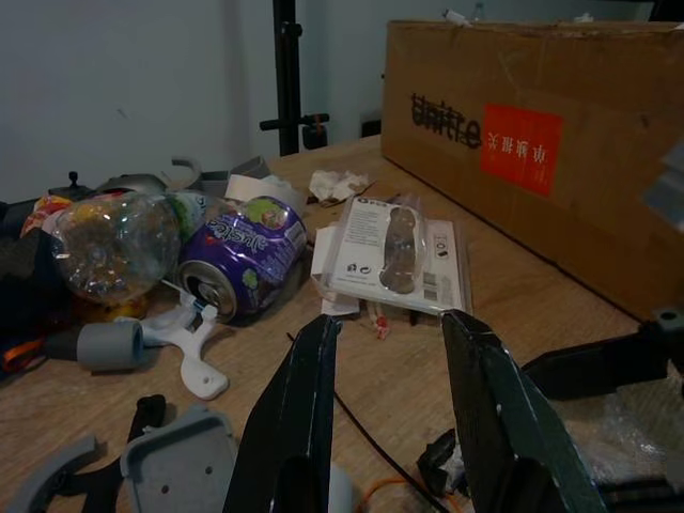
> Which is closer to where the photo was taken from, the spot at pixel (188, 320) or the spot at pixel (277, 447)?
The spot at pixel (277, 447)
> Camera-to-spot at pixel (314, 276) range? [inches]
12.5in
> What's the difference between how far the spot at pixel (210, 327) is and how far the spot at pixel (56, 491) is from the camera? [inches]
3.4in
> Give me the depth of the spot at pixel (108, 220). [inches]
9.6in
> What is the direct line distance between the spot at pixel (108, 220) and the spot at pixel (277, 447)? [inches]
8.7in
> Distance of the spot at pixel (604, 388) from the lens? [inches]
8.3in
